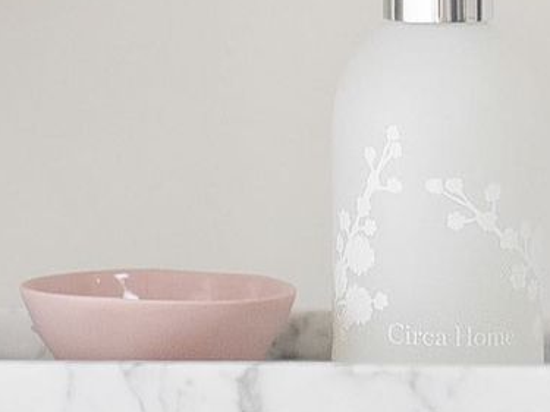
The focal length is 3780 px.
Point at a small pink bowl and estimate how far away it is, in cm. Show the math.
Position in the image: (157, 314)
Edges: (25, 308), (286, 314)
Size in pixels = √((286 − 25)² + (314 − 308)²) = 261 px
Physical size ≈ 9.2 cm
Distance = focal length × physical size ÷ size in pixels = 3780 × 9.2 ÷ 261 = 133.2 cm
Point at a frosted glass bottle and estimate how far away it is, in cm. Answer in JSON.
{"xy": [436, 167], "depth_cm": 130.1}
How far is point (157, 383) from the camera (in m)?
1.287
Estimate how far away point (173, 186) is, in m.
1.474
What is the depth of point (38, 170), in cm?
147.6
